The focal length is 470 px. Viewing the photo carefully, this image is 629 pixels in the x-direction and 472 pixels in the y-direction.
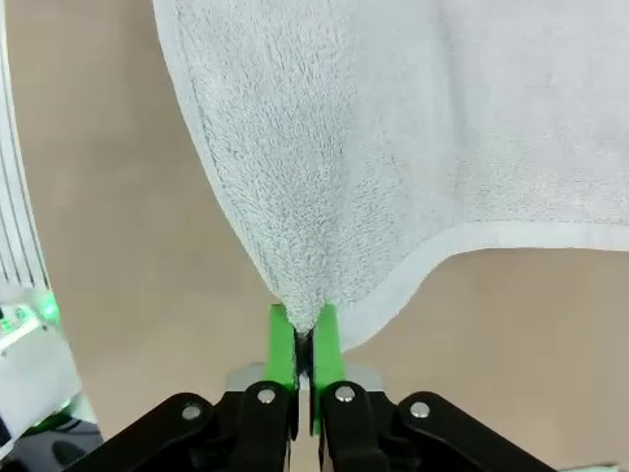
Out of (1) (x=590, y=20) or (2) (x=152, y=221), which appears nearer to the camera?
(1) (x=590, y=20)

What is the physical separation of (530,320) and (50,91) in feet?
1.270

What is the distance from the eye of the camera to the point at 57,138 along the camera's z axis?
0.322 meters

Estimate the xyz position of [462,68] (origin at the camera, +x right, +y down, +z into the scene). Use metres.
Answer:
(0.084, -0.094, 0.247)

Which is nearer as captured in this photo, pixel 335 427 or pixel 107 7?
pixel 335 427

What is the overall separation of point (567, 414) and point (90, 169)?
41.6 centimetres

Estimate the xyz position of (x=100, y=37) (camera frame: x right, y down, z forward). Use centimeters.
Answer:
(-14.8, -13.8, 28.4)

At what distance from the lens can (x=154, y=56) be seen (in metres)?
0.282

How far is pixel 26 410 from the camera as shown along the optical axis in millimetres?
506

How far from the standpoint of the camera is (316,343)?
0.128 meters

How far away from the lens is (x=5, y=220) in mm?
548

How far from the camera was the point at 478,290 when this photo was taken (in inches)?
11.65

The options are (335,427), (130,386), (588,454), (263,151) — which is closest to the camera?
(335,427)

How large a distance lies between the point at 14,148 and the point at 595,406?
0.673 meters

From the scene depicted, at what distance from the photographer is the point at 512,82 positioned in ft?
0.800

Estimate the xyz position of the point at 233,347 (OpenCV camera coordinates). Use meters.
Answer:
(-0.063, 0.087, 0.357)

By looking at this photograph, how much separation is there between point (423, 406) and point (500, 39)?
0.705 feet

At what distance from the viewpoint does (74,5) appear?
0.278m

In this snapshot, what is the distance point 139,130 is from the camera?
1.000 ft

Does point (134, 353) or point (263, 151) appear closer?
point (263, 151)

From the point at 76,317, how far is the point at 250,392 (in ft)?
1.148

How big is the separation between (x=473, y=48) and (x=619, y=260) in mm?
167

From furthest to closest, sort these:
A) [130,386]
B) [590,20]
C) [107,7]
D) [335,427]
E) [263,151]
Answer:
[130,386] > [107,7] > [590,20] > [263,151] > [335,427]
